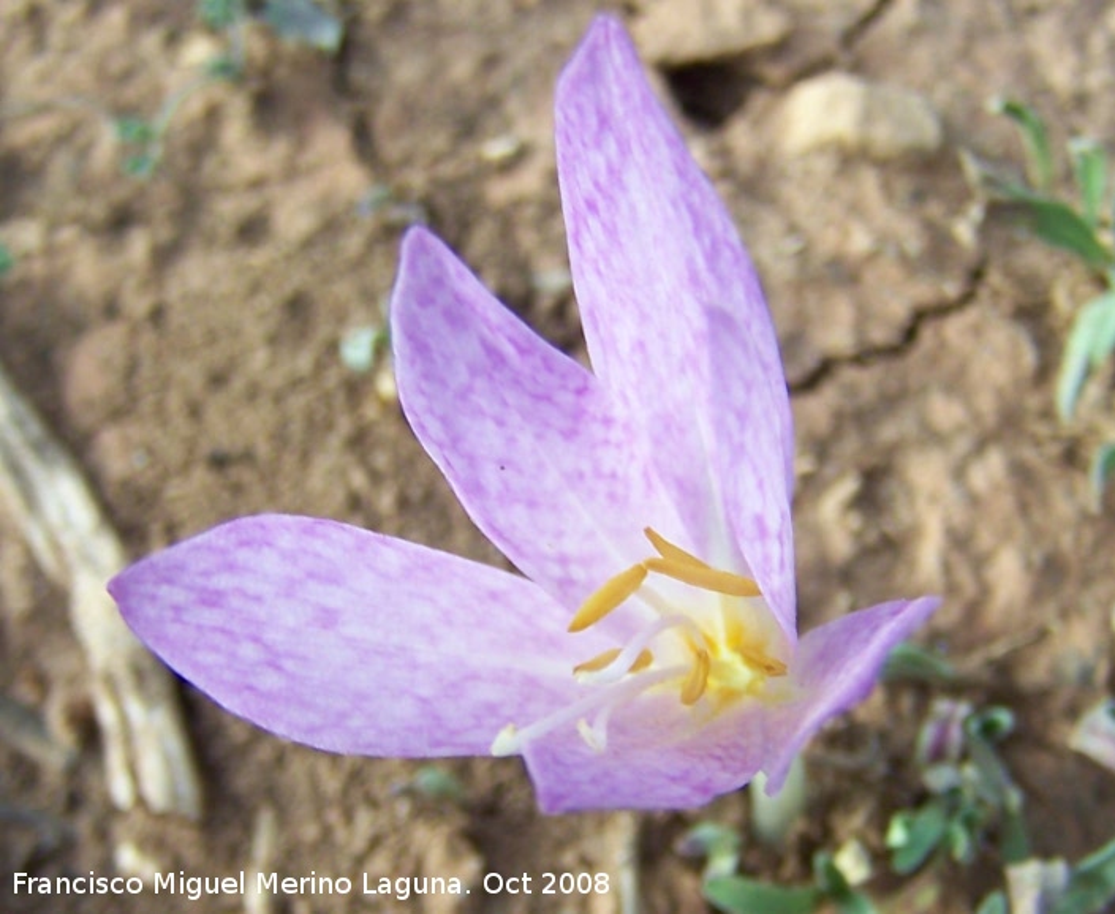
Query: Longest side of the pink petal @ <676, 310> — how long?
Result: 43 millimetres
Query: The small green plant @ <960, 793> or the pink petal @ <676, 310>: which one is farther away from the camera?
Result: the small green plant
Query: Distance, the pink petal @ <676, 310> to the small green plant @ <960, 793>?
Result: 60 millimetres
